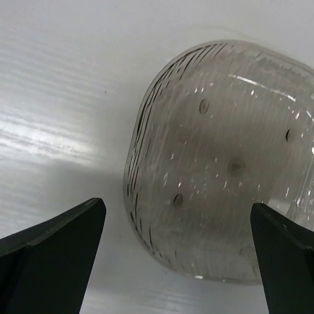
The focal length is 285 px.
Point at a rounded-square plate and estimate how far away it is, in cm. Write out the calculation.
Position in the image: (238, 158)
Edge pixels: (207, 277), (267, 49)
Span in pixels = √((267 - 207)² + (277 - 49)²) = 236 px
Physical span ≈ 15.8 cm
Distance from the camera = focal length · physical span / span in pixels = 285 · 15.8 / 236 = 19.1 cm
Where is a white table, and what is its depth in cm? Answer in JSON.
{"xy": [43, 86], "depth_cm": 15.8}
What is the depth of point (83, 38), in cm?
16.0
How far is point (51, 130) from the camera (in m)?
0.161
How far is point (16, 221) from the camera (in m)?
0.161
